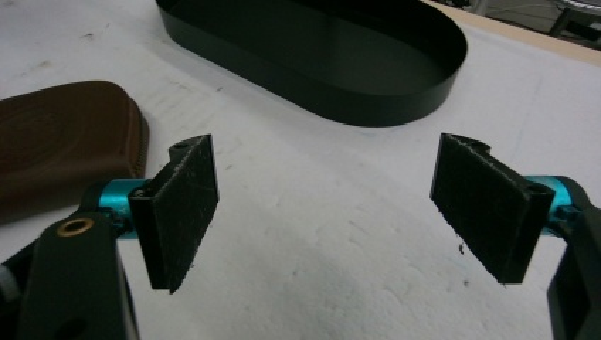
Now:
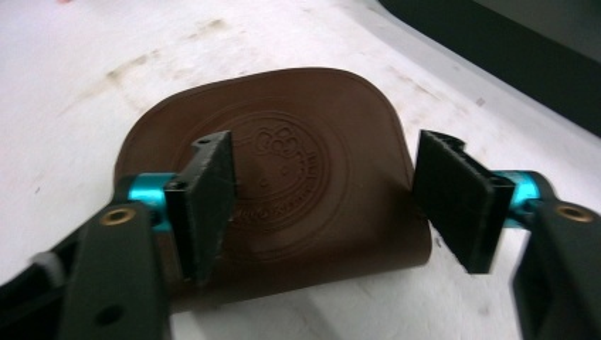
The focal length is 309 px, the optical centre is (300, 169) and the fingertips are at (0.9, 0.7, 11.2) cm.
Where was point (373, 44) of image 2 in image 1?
[158, 64]
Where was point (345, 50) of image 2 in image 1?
[137, 70]
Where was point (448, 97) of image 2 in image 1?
[199, 89]
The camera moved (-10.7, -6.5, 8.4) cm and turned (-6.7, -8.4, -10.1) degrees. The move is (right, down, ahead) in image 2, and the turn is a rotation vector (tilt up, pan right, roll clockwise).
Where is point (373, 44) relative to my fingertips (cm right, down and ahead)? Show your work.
Match in image 1: (158, 64)
Lens distortion: small
With the camera's turn undone = (158, 64) rotated by (6.7, 8.4, 10.1) degrees = (227, 9)
Parallax in x = 227 - 373 = -146 px
Pixels from centre = 227 - 300 = -73 px
Depth = (focal length × move right - pixels from centre × move ahead) / parallax = (309 × (-10.7) - (-73) × 8.4) / (-146) = (-3306.3 - (-613.2)) / (-146) = -2693.1 / (-146) = 18.4 cm
Right of the camera = (x - centre x) × depth / focal length = (373 - 300) × 18.4 / 309 = 4.3 cm
Down from the camera = (y - centre y) × depth / focal length = (44 - 169) × 18.4 / 309 = -7.4 cm
From the fingertips = (right, down, depth) - fingertips = (4.3, -7.4, 18.4) - (0.9, 0.7, 11.2) = (3.4, -8.1, 7.2) cm
Would closing now pinch that exact spot? no
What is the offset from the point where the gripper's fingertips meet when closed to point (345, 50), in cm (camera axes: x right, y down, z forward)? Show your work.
Match in image 1: (137, 70)
Lens distortion: small
With the camera's turn undone = (137, 70) rotated by (6.7, 8.4, 10.1) degrees = (207, 13)
Parallax in x = 207 - 345 = -138 px
Pixels from centre = 207 - 300 = -93 px
Depth = (focal length × move right - pixels from centre × move ahead) / parallax = (309 × (-10.7) - (-93) × 8.4) / (-138) = (-3306.3 - (-781.2)) / (-138) = -2525.1 / (-138) = 18.3 cm
Right of the camera = (x - centre x) × depth / focal length = (345 - 300) × 18.3 / 309 = 2.7 cm
Down from the camera = (y - centre y) × depth / focal length = (50 - 169) × 18.3 / 309 = -7.0 cm
From the fingertips = (right, down, depth) - fingertips = (2.7, -7.0, 18.3) - (0.9, 0.7, 11.2) = (1.8, -7.7, 7.1) cm
Would closing now pinch that exact spot? no
